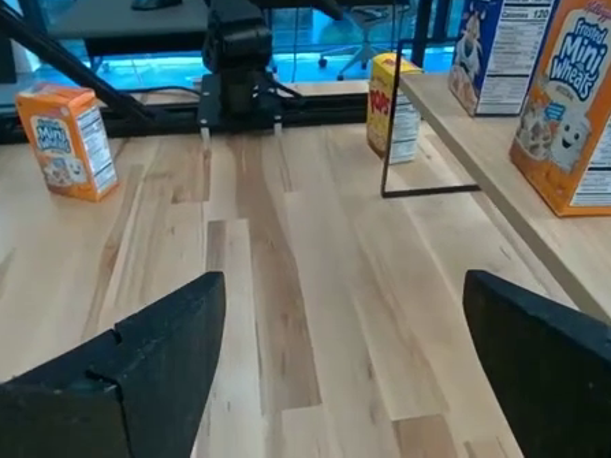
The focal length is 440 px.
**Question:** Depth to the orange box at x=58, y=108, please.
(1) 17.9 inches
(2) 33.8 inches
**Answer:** (1)

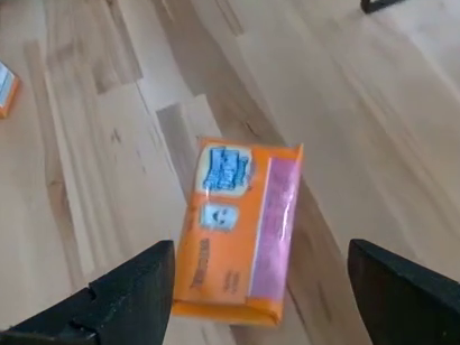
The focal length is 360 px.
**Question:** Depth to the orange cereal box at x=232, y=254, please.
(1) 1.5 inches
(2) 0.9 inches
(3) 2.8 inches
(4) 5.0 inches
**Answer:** (4)

